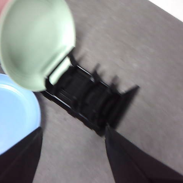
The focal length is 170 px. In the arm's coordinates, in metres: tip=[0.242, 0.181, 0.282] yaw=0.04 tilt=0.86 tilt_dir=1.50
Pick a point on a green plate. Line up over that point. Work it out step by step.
Green plate: pixel (36, 38)
Spot straight below the gripper: (56, 164)
Offset right in the picture ~ -0.060 m
Offset up in the picture ~ 0.238 m
Picture right, in the arm's axes = (cos(yaw), sin(yaw)) = (cos(0.04), sin(0.04)) = (0.999, 0.040)
Picture up, in the arm's axes = (-sin(yaw), cos(yaw)) = (-0.040, 0.999)
Move = offset right * picture right + offset up * picture up = -0.060 * (0.999, 0.040) + 0.238 * (-0.040, 0.999) = (-0.069, 0.235) m
New position = tip + move = (0.242, 0.181) + (-0.069, 0.235) = (0.173, 0.416) m
Distance to move = sqrt((-0.069)**2 + 0.235**2) = 0.245 m
Lined up before moving (within 0.02 m)? 0.245 >= 0.02, so no
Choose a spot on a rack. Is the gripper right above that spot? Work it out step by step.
Rack: pixel (93, 99)
Spot straight below the gripper: (56, 164)
Offset right in the picture ~ 0.080 m
Offset up in the picture ~ 0.144 m
Picture right, in the arm's axes = (cos(yaw), sin(yaw)) = (cos(0.04), sin(0.04)) = (0.999, 0.040)
Picture up, in the arm's axes = (-sin(yaw), cos(yaw)) = (-0.040, 0.999)
Move = offset right * picture right + offset up * picture up = 0.080 * (0.999, 0.040) + 0.144 * (-0.040, 0.999) = (0.074, 0.147) m
New position = tip + move = (0.242, 0.181) + (0.074, 0.147) = (0.316, 0.328) m
Distance to move = sqrt(0.074**2 + 0.147**2) = 0.165 m
Lined up (within 0.02 m)? 0.165 >= 0.02, so no
